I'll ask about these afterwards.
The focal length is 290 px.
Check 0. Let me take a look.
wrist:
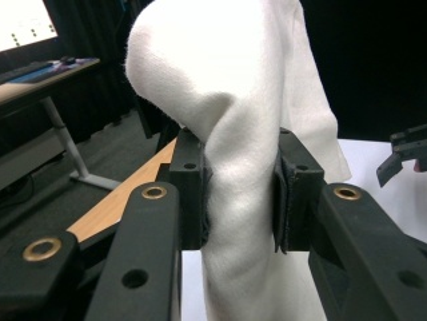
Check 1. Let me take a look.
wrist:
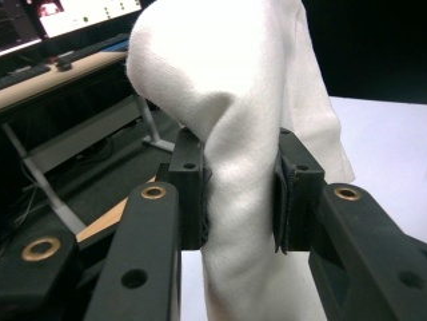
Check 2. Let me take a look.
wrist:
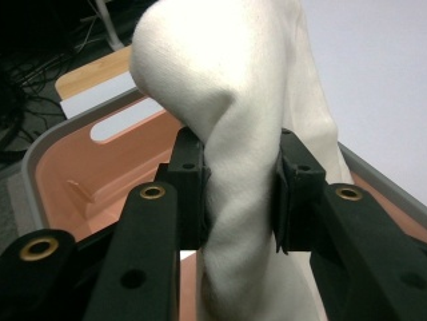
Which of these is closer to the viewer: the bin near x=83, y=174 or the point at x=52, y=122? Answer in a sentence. The bin near x=83, y=174 is closest.
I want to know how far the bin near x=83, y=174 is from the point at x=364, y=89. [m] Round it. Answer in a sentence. I get 0.3 m.
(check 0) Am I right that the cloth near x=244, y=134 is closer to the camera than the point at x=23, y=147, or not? yes
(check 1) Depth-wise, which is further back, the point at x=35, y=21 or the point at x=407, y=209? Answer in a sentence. The point at x=35, y=21 sits farther back.
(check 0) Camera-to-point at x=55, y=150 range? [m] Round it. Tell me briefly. Maybe 1.7 m.
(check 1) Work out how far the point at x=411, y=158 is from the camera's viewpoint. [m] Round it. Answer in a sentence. It's roughly 0.4 m from the lens.
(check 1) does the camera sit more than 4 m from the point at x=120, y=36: no
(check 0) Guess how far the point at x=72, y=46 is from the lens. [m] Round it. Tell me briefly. Roughly 2.2 m.
